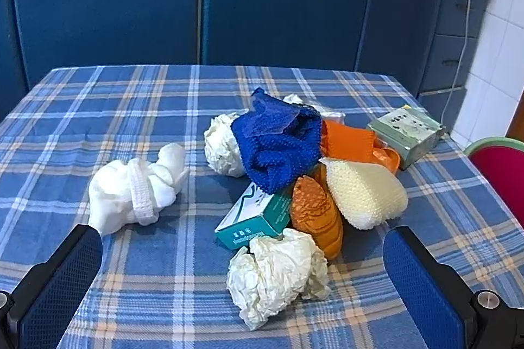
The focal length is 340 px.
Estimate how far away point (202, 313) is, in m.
0.18
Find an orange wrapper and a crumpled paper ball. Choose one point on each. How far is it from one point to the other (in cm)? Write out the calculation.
Orange wrapper: at (316, 213), depth ≈ 19.5 cm
Crumpled paper ball: at (278, 275), depth ≈ 16.3 cm
Gap in the image plane ≈ 3.6 cm
Depth gap = 19.5 − 16.3 = 3.2 cm
Straight-line distance = √(gap in the image plane² + depth gap²) = √(3.6² + 3.2²) = 4.8 cm
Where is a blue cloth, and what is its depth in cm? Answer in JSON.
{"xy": [278, 137], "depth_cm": 21.7}
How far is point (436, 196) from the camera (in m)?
0.27
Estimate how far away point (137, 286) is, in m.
0.19
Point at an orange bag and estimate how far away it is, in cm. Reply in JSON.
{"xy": [354, 141], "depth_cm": 28.8}
